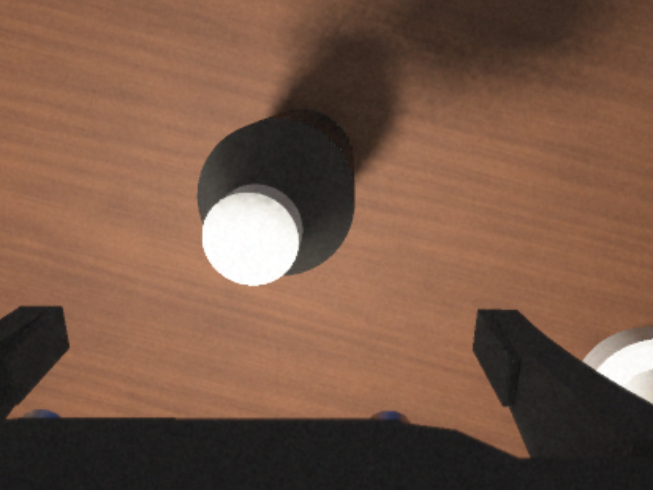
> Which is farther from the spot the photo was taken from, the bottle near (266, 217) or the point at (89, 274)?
the point at (89, 274)
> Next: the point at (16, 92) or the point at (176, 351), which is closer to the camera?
the point at (16, 92)
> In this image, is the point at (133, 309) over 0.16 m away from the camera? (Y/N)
Y
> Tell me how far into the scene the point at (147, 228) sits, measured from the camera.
approximately 0.335 m
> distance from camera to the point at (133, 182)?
approximately 0.326 m
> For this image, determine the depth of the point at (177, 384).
approximately 0.373 m
